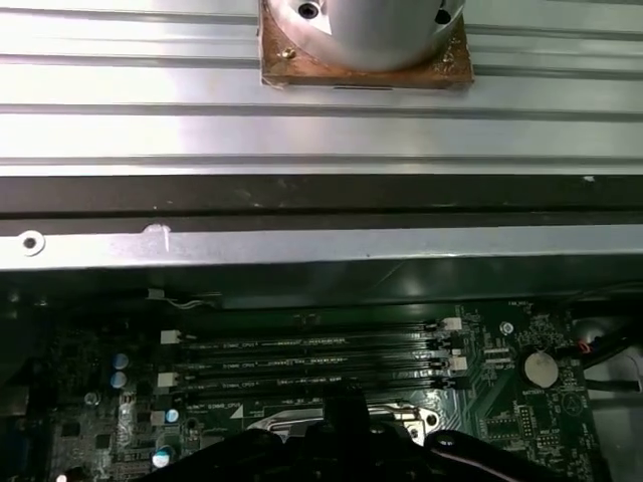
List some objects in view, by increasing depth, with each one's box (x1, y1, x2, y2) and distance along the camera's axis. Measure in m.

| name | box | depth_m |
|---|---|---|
| green circuit board | [51, 301, 605, 482] | 0.205 |
| silver metal cylinder | [268, 0, 465, 71] | 0.259 |
| brown wooden block | [259, 0, 474, 89] | 0.282 |

